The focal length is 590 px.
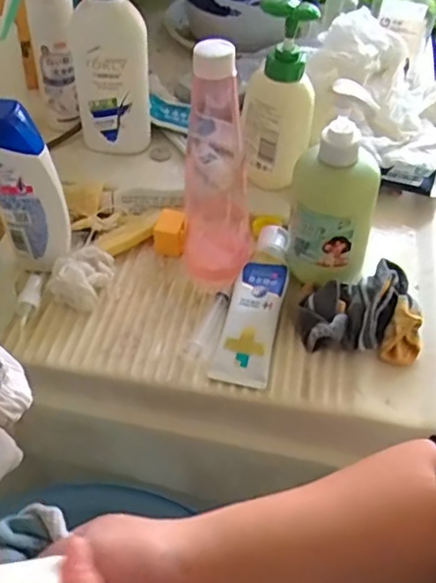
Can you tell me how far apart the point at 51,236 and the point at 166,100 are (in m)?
0.260

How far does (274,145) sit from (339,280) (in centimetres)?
15.6

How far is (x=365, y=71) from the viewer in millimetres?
587

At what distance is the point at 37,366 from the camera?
493 mm

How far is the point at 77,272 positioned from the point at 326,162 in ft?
0.759

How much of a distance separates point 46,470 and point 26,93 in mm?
410

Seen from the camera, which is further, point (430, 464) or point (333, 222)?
point (333, 222)

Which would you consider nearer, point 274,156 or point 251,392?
point 251,392

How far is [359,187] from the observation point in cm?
47.1

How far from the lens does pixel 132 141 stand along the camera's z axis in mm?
648

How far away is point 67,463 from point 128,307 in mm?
175

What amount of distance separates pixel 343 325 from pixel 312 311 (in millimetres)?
32

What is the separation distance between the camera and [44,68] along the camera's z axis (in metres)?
0.621

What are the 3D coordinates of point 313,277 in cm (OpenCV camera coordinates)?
(8.5, -1.3, 52.4)

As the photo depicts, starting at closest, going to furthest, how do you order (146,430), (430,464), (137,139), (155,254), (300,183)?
(430,464), (300,183), (146,430), (155,254), (137,139)

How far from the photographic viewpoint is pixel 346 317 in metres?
0.478

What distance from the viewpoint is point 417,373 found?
48.8 centimetres

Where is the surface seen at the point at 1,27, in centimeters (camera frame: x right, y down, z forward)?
(-22.5, -27.3, 60.2)

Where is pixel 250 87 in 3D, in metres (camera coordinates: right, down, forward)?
(0.032, -0.198, 0.570)

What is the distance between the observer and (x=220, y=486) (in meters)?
0.546

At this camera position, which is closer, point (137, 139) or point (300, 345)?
point (300, 345)

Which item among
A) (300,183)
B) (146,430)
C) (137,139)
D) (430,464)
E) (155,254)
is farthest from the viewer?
(137,139)

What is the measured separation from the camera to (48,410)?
1.721 feet
